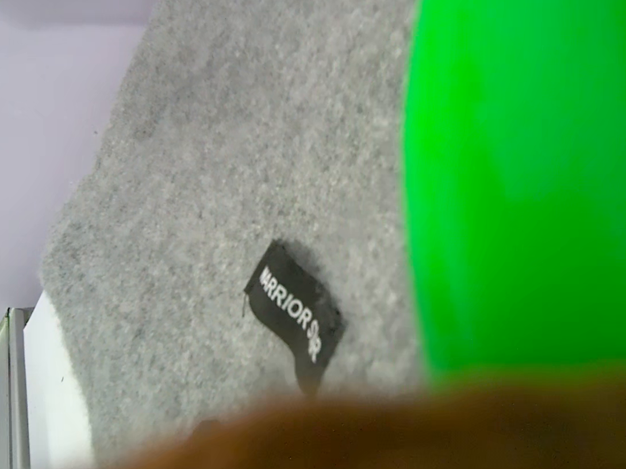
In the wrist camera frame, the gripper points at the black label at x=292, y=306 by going up.
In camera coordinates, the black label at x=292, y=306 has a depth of 5 inches.
